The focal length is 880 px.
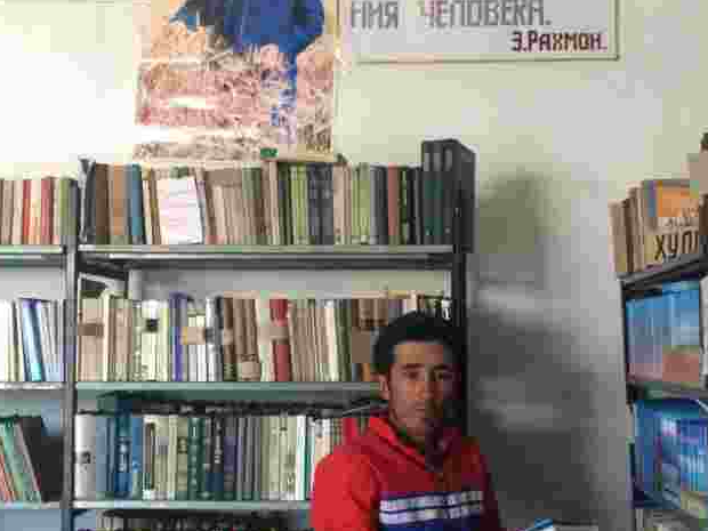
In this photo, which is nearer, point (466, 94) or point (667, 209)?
point (667, 209)

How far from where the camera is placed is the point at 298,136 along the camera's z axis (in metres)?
3.32

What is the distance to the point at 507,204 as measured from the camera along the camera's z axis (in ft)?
10.6

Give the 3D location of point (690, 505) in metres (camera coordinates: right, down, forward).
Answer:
(0.87, 0.62, 2.24)

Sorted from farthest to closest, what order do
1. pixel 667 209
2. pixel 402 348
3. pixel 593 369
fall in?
1. pixel 593 369
2. pixel 667 209
3. pixel 402 348

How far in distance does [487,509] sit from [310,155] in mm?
1327

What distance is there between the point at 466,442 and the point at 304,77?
1684 millimetres

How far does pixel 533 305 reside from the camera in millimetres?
3210

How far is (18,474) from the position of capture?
2.89 metres

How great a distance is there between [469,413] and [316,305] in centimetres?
76

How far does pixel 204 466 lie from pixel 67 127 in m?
1.45

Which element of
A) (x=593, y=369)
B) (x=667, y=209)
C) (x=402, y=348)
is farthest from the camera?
(x=593, y=369)

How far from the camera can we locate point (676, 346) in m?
2.36

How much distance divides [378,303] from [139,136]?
122 centimetres

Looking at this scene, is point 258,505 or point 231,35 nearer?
point 258,505

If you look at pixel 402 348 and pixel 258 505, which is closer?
pixel 402 348

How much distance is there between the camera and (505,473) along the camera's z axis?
3153 mm

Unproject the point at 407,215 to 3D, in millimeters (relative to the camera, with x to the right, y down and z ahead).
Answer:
(169, -158, 2815)

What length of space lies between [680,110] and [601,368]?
3.21ft

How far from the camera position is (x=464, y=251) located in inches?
109

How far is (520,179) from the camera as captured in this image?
325 centimetres

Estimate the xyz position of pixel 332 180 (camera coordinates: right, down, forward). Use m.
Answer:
(-0.07, -0.27, 2.86)

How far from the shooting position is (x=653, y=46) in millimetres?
3256
